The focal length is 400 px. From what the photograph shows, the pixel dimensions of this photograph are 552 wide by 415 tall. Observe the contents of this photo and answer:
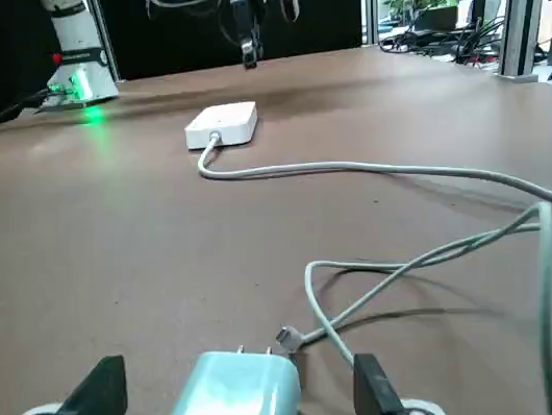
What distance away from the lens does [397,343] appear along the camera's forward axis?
18.6cm

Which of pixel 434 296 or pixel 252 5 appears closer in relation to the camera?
pixel 434 296

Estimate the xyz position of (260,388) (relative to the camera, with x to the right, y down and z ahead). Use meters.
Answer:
(-0.005, 0.064, 0.140)

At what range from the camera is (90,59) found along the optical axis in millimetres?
1140

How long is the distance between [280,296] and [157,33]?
172.7 centimetres

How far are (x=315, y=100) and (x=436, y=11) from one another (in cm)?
96.6

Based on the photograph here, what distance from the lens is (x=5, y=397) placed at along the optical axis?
0.181 metres

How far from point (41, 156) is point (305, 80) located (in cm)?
64.3

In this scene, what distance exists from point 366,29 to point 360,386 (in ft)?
6.019

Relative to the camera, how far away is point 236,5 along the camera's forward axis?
2.283 ft

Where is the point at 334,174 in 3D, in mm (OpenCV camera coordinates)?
(57, -32, 396)

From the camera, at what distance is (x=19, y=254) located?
1.044 feet

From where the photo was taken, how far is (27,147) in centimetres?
71.6

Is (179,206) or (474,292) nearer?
(474,292)

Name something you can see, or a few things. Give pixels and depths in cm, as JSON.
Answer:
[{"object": "charger", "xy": [233, 409], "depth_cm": 13.4}]

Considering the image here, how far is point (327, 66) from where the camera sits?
1271 millimetres

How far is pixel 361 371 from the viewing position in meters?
0.125

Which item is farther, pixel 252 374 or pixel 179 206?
pixel 179 206
